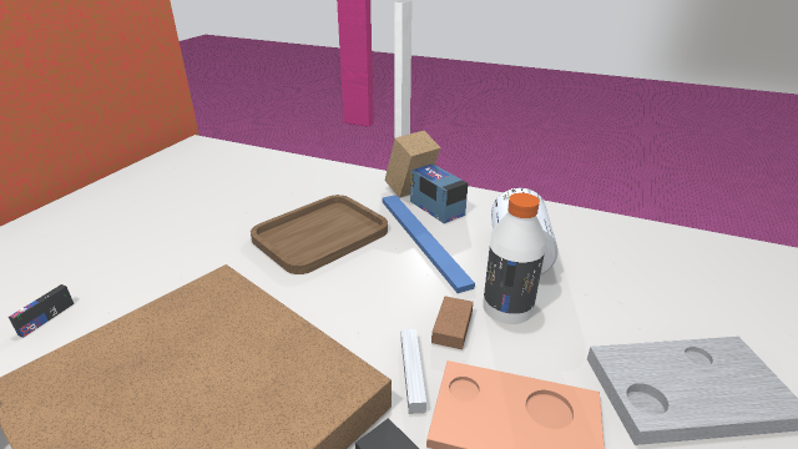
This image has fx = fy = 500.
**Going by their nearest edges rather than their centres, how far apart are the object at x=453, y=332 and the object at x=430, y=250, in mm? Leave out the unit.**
29

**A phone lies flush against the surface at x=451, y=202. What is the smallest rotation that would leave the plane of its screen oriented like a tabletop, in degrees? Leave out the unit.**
90

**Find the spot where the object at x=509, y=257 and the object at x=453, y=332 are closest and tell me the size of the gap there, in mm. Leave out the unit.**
15

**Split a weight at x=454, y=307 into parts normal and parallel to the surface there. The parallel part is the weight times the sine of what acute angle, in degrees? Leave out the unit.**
0

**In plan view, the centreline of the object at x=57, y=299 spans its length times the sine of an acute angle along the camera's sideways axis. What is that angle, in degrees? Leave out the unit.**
23

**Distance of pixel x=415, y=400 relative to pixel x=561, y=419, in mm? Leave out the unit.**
129

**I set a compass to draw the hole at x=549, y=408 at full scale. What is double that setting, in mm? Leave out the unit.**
41

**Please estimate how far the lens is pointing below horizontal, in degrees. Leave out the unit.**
31

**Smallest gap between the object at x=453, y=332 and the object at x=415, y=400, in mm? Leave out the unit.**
16

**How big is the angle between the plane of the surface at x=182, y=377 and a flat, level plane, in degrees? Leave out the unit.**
0

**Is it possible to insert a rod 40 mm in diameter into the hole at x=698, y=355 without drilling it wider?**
no

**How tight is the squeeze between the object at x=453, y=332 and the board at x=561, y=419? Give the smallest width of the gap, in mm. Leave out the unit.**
28

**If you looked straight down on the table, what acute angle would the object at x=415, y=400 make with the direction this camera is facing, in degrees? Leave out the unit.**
4

